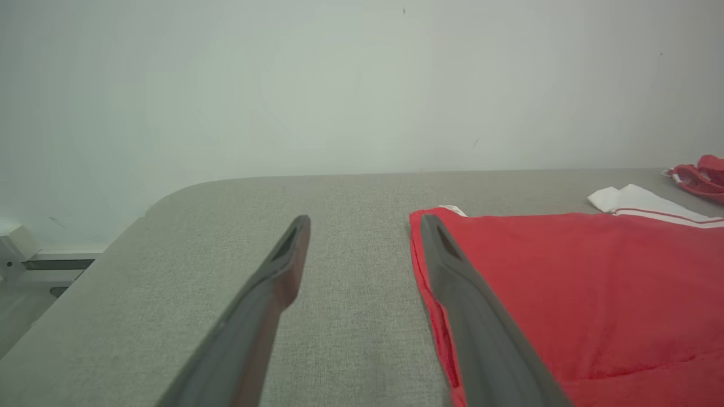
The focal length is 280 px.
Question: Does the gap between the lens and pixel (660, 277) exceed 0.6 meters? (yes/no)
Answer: No.

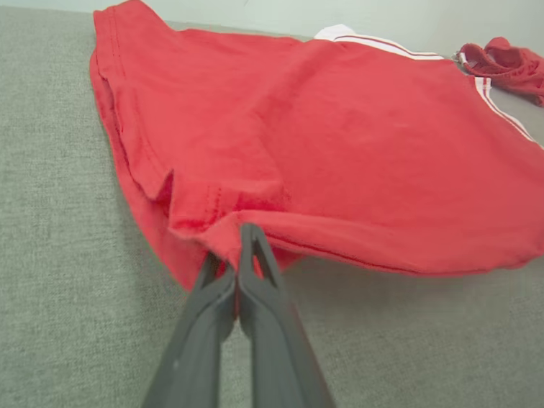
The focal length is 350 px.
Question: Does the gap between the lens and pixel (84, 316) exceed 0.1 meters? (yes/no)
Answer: Yes.

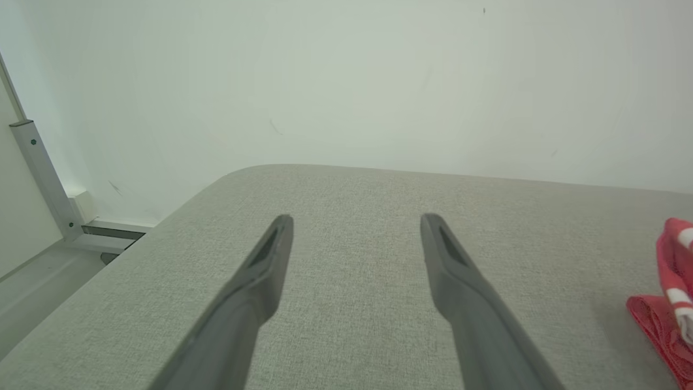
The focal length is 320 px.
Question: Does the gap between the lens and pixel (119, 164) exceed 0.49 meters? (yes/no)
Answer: Yes.

